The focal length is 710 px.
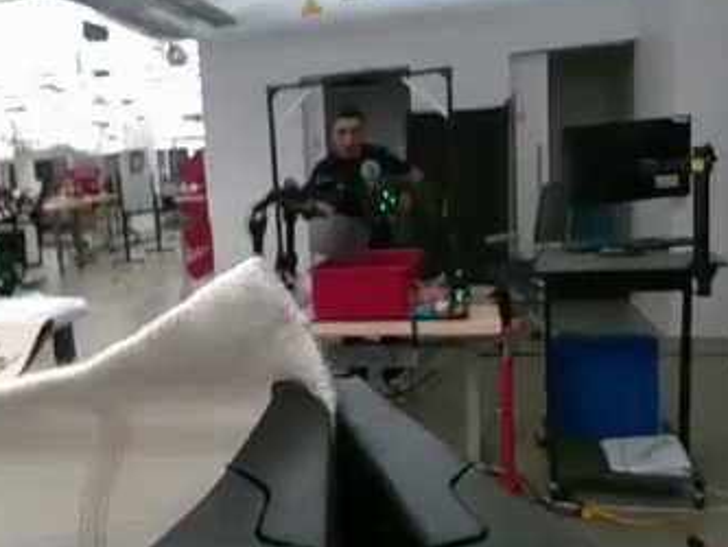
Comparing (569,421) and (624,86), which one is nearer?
(569,421)

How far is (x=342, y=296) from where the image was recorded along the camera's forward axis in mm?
3285

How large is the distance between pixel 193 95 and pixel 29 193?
1487 millimetres

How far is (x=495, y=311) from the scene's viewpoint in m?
3.262

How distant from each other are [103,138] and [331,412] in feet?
18.902

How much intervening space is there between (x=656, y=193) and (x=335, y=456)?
353.0 centimetres

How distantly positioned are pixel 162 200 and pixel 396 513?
5.729m

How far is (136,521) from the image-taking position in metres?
0.135

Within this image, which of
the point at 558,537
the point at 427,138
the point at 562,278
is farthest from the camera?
the point at 427,138

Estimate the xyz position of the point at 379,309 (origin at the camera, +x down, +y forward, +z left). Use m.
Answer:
(0.162, 3.240, -0.056)

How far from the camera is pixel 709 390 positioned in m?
4.446

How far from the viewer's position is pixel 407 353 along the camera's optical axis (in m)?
3.571

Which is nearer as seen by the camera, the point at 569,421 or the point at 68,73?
the point at 569,421

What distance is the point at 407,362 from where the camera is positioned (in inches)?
142.76

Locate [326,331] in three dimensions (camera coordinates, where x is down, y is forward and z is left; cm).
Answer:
(25.4, 314.2, 17.2)

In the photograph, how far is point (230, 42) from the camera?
16.843 ft

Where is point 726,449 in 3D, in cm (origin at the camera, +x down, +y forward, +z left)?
(83.0, 361.3, -167.6)

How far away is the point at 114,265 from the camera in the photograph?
17.257 ft

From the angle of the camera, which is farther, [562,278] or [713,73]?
[713,73]

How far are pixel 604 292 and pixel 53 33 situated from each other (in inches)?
168.95

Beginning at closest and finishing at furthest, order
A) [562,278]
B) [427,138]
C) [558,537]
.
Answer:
[558,537] → [562,278] → [427,138]

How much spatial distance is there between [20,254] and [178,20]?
2.098 m

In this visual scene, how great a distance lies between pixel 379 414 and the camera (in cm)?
8.9
